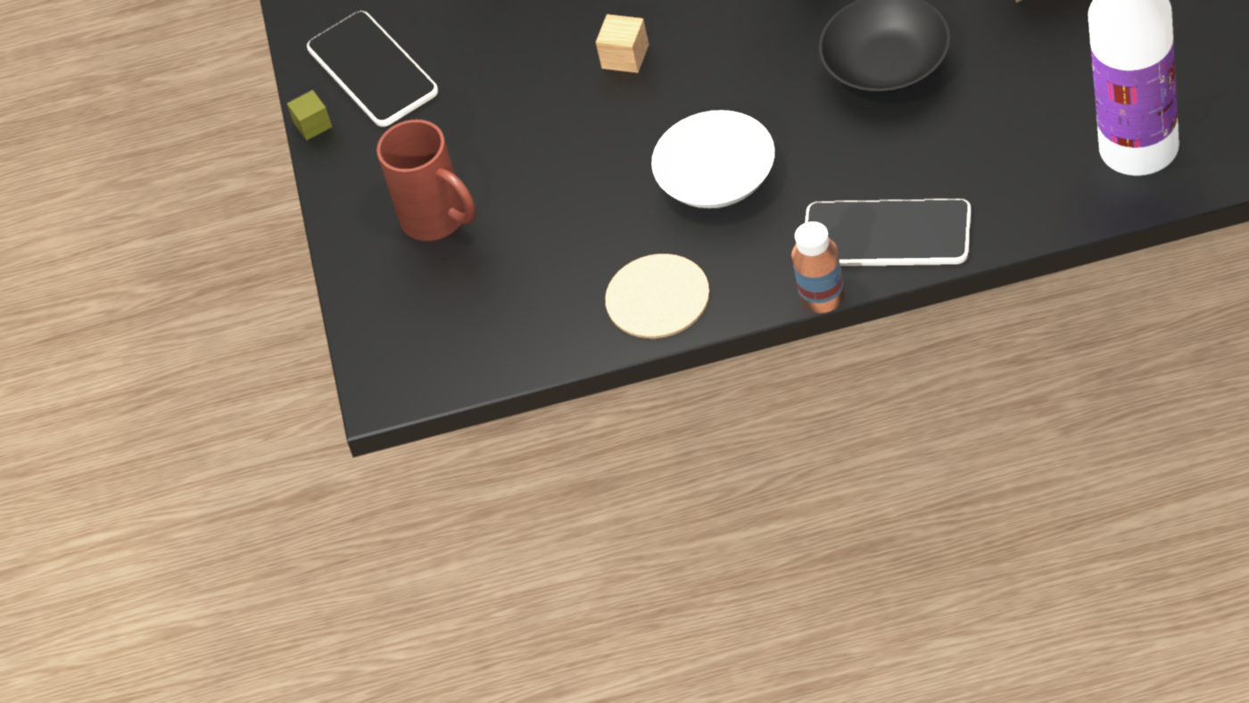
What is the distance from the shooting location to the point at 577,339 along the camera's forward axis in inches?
132.94

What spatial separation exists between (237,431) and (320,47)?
2.410 ft

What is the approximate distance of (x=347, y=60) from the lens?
364.0 cm

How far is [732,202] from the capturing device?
341.7cm

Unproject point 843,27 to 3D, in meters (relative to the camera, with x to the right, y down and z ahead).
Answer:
(0.219, -0.324, 3.545)

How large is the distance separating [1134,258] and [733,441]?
0.53 m

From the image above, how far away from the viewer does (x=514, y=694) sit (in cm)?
395.5

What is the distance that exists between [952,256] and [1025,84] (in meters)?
0.23

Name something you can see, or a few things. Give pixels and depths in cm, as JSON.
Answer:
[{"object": "block", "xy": [622, 43], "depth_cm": 355.1}, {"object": "phone", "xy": [896, 230], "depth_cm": 338.6}]

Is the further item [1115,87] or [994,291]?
[994,291]

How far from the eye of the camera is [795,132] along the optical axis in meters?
3.49

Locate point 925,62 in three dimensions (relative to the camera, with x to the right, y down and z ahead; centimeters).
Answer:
(29.8, -28.7, 351.5)

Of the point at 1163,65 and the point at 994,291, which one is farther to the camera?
the point at 994,291

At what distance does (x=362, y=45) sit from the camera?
3.65 m

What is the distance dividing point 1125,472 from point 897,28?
0.71 meters

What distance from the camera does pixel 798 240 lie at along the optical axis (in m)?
3.29

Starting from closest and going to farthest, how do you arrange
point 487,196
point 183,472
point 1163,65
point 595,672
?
point 1163,65
point 487,196
point 595,672
point 183,472

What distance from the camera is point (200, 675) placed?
4038 mm
